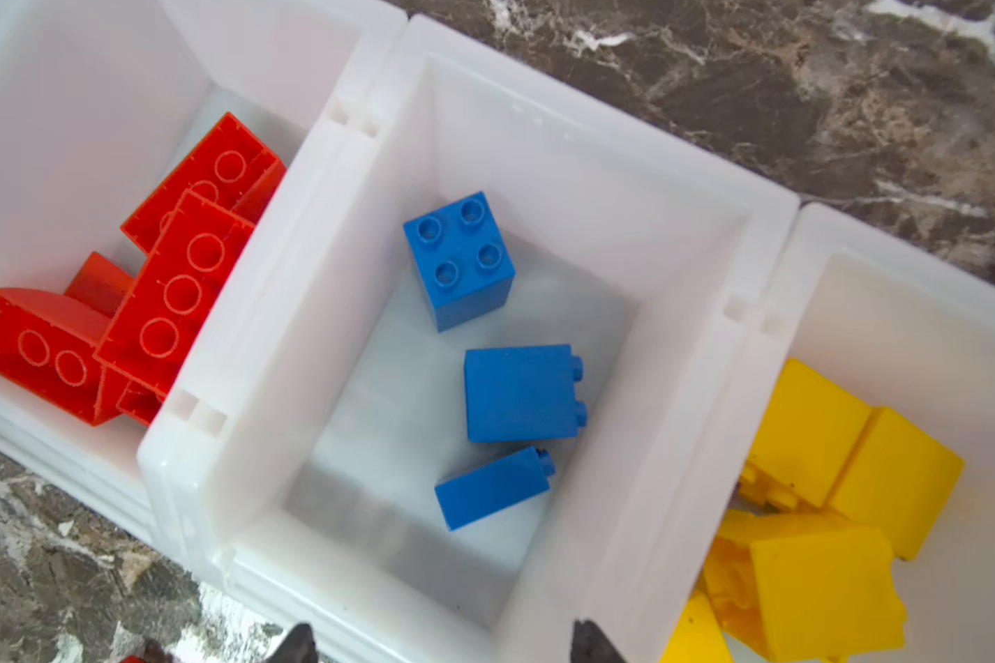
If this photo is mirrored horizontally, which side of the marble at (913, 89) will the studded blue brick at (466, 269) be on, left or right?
Right

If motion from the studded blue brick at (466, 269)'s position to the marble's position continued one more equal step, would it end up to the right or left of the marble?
Right

